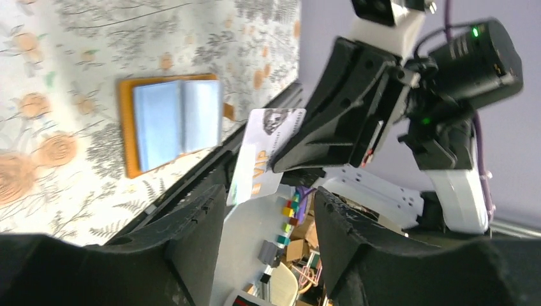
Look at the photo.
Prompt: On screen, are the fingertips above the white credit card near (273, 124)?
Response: Nope.

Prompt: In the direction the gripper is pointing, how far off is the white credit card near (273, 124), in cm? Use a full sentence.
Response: In the pointing direction, the distance still to close between the jaws and the white credit card near (273, 124) is 6.6 centimetres.

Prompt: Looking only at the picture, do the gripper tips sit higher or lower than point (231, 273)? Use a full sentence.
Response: In the picture, the gripper tips appear higher than point (231, 273).

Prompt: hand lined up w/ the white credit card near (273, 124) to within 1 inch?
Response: Yep.

